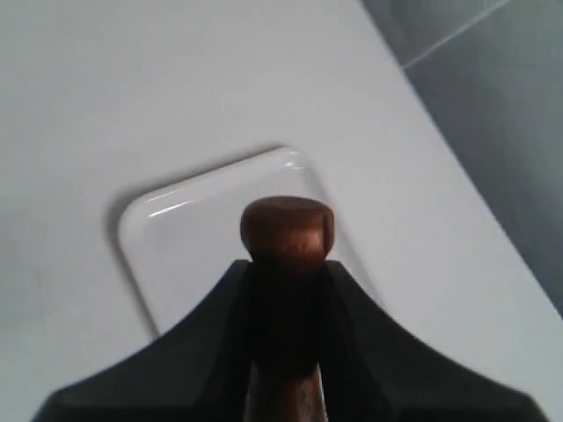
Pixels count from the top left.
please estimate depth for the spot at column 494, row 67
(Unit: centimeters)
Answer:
Approximately 53.9 cm.
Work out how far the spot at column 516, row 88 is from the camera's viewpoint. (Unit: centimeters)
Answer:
Approximately 53.3 cm.
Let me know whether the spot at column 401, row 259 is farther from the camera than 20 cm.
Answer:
Yes.
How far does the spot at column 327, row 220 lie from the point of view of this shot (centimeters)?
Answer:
Approximately 11.4 cm.
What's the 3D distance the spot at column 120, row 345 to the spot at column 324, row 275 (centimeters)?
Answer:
Approximately 23.3 cm.
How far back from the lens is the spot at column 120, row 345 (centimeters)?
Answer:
Approximately 29.5 cm.
